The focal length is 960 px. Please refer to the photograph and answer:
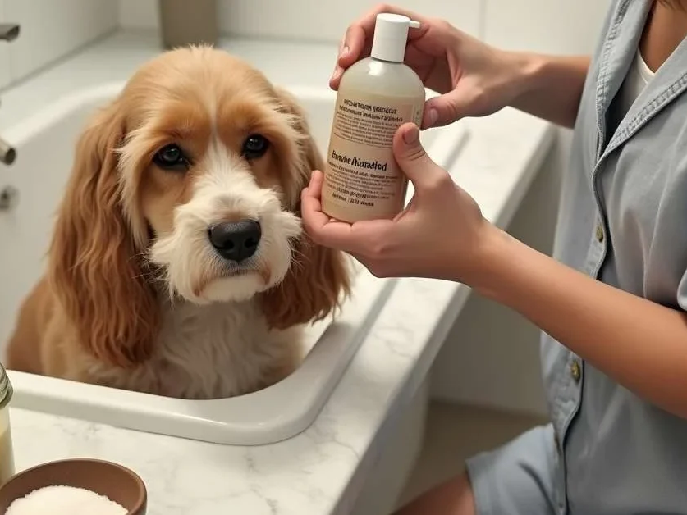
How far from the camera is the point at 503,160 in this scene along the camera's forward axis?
1.65 metres

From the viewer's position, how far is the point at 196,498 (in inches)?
34.9

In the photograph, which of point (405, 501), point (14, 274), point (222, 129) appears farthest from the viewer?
point (405, 501)

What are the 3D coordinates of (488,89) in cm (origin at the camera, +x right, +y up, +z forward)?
(18, 21, 120)

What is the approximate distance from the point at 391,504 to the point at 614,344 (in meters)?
1.11

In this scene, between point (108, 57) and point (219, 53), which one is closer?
point (219, 53)

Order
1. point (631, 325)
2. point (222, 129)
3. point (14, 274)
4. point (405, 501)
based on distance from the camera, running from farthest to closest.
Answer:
1. point (405, 501)
2. point (14, 274)
3. point (222, 129)
4. point (631, 325)

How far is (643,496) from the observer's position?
1018 mm

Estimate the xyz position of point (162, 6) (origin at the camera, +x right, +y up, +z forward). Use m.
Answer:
(-0.40, 0.55, 2.10)

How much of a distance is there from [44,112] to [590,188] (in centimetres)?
109

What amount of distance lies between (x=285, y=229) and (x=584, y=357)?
1.13 feet

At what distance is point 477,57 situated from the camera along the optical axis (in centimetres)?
120

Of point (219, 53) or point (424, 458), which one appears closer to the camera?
point (219, 53)

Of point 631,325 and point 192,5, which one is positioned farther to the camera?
point 192,5

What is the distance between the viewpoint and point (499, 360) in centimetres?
223

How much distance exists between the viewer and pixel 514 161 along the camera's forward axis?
1.65m

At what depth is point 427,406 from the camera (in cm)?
225

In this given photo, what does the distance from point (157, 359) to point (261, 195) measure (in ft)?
0.99

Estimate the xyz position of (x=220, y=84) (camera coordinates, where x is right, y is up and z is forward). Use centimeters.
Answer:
(-14, 20, 109)

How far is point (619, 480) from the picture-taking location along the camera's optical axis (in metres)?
1.05

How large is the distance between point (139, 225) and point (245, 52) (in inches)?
42.4

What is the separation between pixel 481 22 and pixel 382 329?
39.8 inches

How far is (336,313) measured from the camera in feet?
4.01
